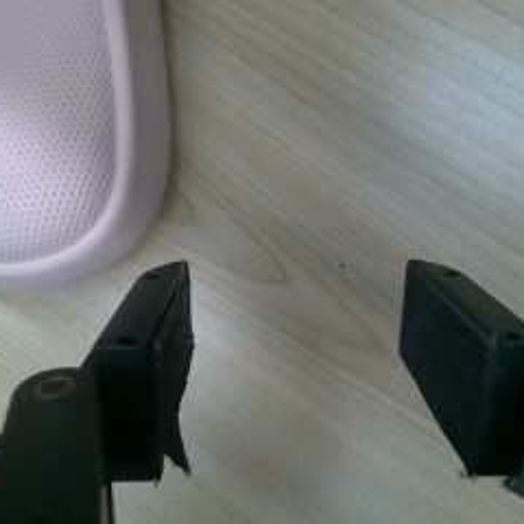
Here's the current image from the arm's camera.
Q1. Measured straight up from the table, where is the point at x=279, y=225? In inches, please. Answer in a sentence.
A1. It's 0.0 inches up.

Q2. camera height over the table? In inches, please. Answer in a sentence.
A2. It's 6.6 inches up.

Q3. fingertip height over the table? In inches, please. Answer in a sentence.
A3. The tips are 2.1 inches up.

